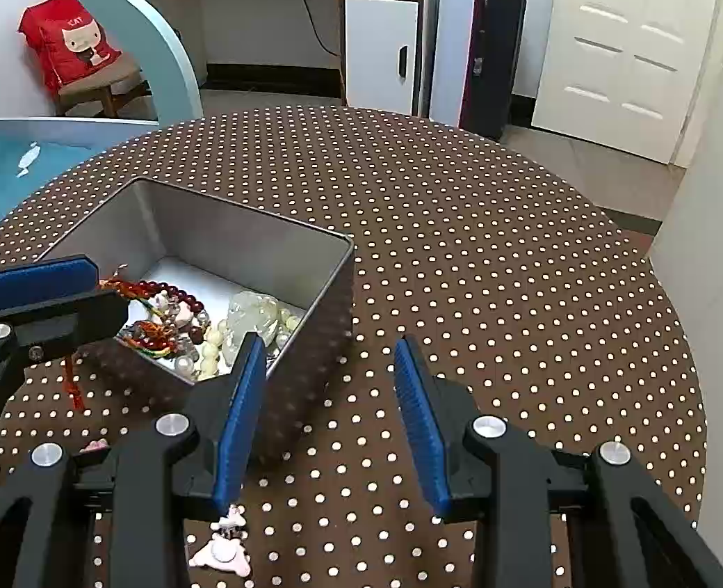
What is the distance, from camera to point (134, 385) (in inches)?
7.55

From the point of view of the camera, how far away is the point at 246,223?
0.211 meters

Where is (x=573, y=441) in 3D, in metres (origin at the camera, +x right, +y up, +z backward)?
(0.110, -0.079, -0.194)

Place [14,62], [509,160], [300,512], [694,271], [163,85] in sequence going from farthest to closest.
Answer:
[14,62]
[694,271]
[163,85]
[509,160]
[300,512]

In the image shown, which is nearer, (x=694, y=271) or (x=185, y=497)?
(x=185, y=497)

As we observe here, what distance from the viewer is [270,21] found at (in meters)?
1.907

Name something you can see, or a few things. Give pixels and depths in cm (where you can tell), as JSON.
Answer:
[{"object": "pale charm", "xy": [226, 549], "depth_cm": 15.1}, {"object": "tin", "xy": [322, 284]}, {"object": "brown polka-dot table", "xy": [503, 272], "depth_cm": 27.3}]

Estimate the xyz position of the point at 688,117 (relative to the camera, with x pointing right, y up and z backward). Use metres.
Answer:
(1.681, 0.803, -1.558)

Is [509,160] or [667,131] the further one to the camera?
[667,131]

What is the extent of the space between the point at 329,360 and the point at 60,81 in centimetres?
182.6

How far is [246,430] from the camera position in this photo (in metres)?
0.089

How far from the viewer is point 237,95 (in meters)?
2.146

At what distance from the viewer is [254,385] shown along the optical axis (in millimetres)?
102

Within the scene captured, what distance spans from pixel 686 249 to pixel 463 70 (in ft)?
3.482

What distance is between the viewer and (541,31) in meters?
1.615

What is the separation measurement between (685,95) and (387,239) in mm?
2178

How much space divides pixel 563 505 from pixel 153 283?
0.247 m

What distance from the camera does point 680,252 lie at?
97.1cm
